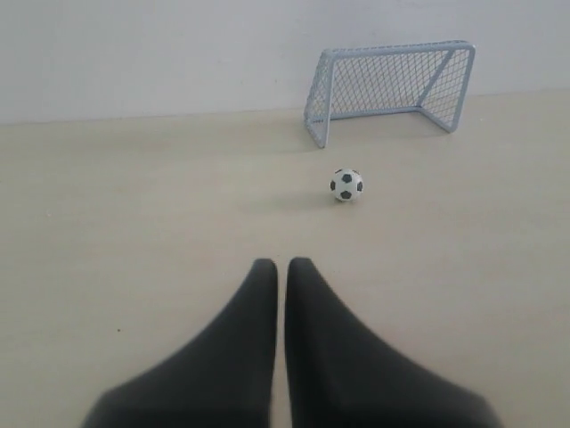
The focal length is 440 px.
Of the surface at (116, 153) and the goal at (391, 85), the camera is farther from the goal at (391, 85).
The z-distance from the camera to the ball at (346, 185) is 47.6 cm.
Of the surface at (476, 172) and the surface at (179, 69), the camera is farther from the surface at (179, 69).
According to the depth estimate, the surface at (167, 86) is 64.1 cm from the camera.
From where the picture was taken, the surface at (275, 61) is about 64.9 cm away.
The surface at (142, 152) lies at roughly 57.3 cm from the camera.
